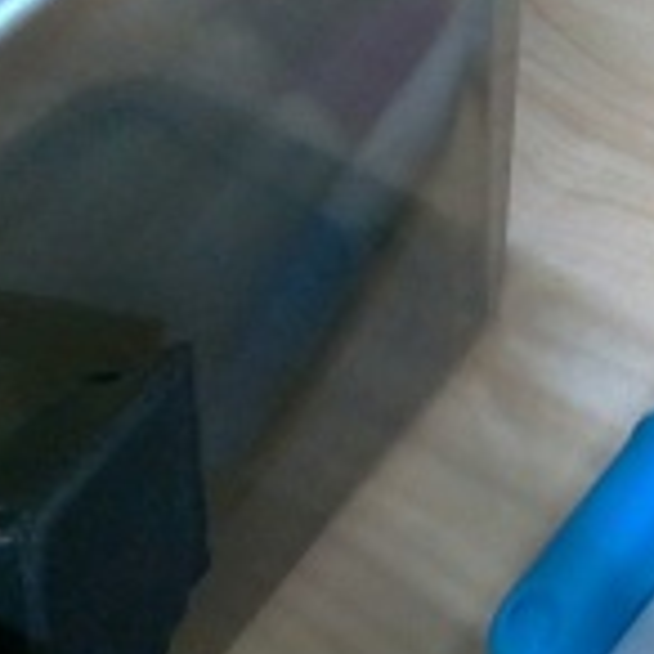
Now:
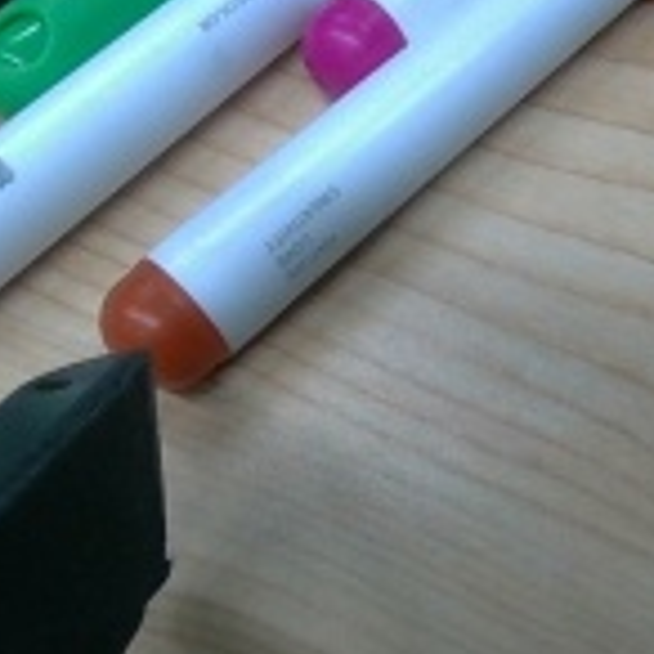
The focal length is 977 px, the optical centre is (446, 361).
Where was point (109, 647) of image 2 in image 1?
on the gripper
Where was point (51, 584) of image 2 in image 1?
on the gripper
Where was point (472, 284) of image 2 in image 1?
out of view
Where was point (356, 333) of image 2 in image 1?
out of view
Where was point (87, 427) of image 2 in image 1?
on the gripper
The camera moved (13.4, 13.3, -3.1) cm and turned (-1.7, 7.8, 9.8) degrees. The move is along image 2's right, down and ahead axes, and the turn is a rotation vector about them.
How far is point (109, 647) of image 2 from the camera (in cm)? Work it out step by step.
Same point in image 1: it moves with the camera, so can't triangulate
Depth ≈ 7.7 cm
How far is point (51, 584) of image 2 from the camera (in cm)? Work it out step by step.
Same point in image 1: it moves with the camera, so can't triangulate
Depth ≈ 6.8 cm
